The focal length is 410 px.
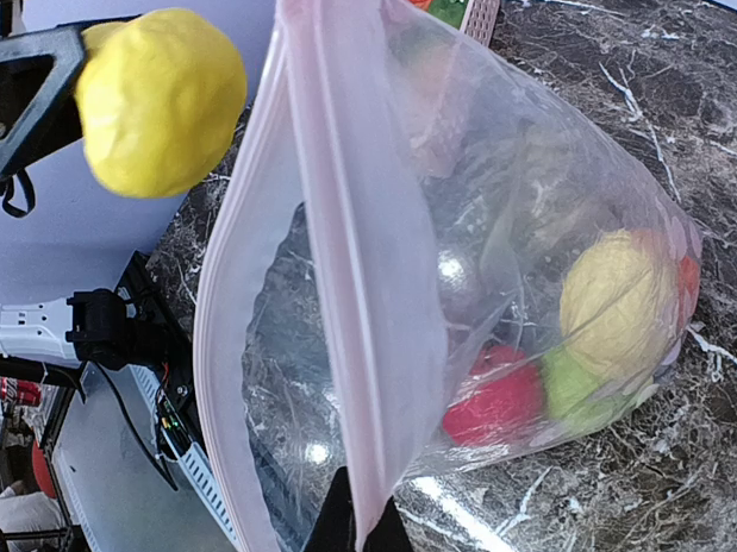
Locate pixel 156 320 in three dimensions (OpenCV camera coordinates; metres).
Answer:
(-0.307, 0.065, 0.536)

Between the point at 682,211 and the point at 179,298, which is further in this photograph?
the point at 179,298

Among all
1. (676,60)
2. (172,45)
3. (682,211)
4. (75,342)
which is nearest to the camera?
(172,45)

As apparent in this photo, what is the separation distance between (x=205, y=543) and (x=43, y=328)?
32.1cm

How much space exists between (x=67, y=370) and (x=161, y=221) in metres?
0.348

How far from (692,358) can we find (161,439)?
0.606m

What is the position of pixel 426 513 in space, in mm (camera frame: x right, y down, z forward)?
(51, 201, 305)

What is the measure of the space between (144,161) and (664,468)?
36.7 centimetres

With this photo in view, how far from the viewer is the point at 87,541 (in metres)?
0.520

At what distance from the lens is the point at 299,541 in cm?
34.7

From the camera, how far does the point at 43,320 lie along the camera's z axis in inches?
14.36

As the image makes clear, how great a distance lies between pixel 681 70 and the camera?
290 millimetres

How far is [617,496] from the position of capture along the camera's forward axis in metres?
0.239

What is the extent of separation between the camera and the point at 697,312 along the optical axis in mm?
247

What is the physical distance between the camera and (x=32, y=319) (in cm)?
35.7

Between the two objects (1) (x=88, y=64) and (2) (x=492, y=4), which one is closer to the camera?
(1) (x=88, y=64)

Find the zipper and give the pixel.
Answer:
(372, 263)

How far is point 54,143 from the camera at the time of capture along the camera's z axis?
6.34 inches
